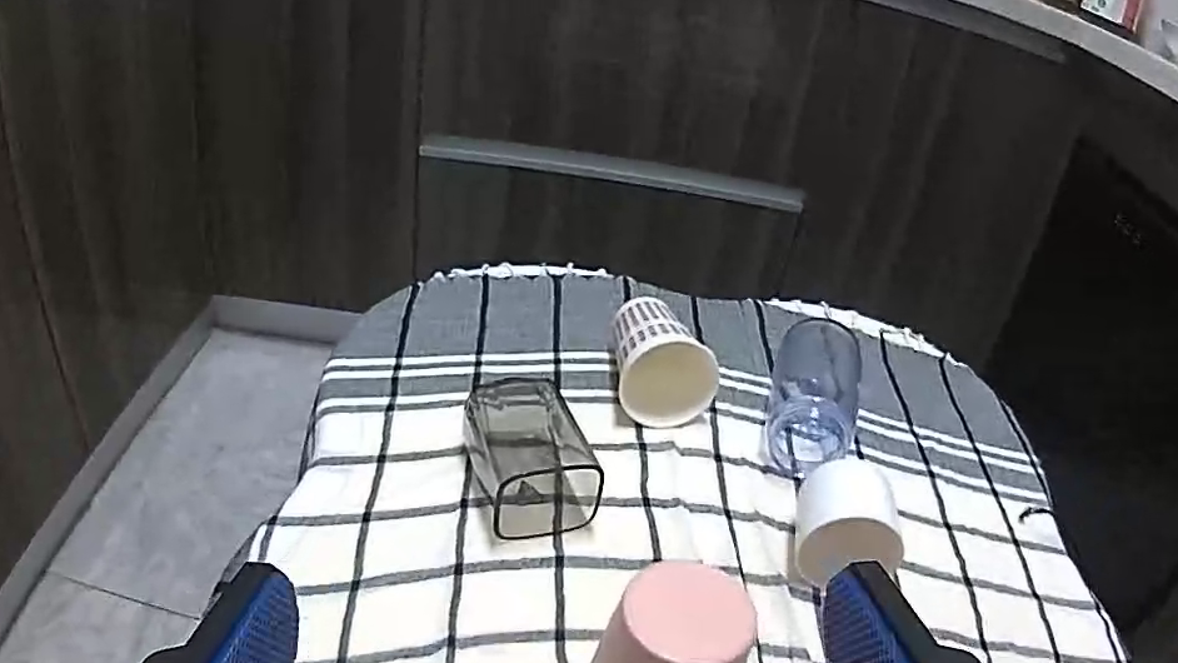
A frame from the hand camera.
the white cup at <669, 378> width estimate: 6.9 centimeters
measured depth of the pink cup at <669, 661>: 28.4 centimeters
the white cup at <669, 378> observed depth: 54.8 centimeters
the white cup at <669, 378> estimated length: 10.0 centimeters
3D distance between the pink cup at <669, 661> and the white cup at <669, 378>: 28.7 centimeters
